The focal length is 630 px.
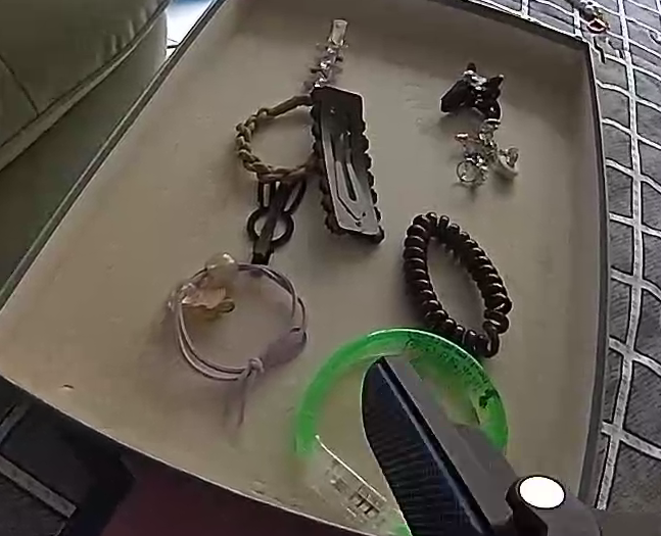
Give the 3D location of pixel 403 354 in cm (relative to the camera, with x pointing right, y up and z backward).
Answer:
(2.8, -3.3, -23.8)

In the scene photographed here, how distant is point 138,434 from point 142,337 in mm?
38

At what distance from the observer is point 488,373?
24.5 centimetres

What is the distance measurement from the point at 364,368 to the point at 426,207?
8.7 cm

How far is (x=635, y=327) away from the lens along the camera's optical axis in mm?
272

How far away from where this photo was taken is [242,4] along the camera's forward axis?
0.334 meters

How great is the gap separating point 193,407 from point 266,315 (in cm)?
4.6

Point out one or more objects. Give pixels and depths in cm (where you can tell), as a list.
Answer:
- lilac hair band (236, 324)
- scalloped black clip (343, 160): 28.0 cm
- shallow grey tray (568, 271): 28.1 cm
- dark spiral hair tie (452, 282)
- green bangle (471, 384)

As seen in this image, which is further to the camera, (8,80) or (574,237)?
(8,80)

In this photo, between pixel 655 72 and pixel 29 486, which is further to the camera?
pixel 655 72

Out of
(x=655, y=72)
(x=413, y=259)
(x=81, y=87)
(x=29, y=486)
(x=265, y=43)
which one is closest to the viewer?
(x=29, y=486)

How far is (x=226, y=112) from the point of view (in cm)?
29.8

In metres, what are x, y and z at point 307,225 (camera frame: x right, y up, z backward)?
(-0.010, 0.018, -0.269)

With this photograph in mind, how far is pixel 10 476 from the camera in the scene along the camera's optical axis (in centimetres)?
18.8

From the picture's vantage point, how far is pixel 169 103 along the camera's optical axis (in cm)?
28.0

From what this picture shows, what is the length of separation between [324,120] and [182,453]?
16.0cm

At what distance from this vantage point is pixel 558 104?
13.76 inches

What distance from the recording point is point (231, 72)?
1.035 feet
